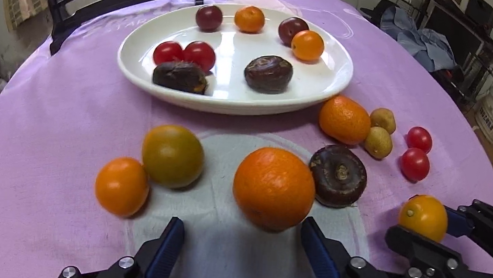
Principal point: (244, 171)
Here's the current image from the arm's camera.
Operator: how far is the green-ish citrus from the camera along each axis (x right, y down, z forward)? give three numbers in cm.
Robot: -3.8, -0.7, 11.2
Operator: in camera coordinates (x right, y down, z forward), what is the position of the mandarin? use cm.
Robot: 7.5, -3.5, 13.9
